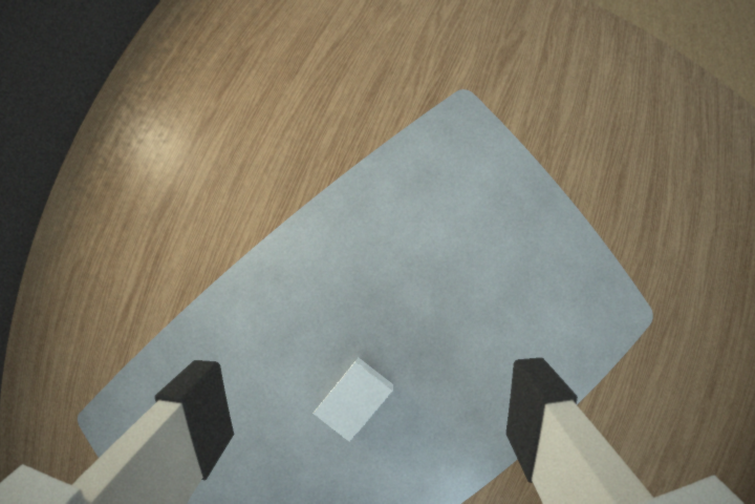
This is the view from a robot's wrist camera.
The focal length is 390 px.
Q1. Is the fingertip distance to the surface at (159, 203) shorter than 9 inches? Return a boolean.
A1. False

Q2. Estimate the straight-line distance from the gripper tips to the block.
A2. The separation between the fingertips and the block measures 8.9 inches.

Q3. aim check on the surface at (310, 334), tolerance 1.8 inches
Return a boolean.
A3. False

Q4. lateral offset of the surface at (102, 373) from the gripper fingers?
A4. The left/right displacement of the surface at (102, 373) relative to the tool tip is 12.6 inches left.

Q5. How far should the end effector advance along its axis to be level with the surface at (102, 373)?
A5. Moving straight along its axis, the tool tip reaches the level of the surface at (102, 373) after 8.8 inches.

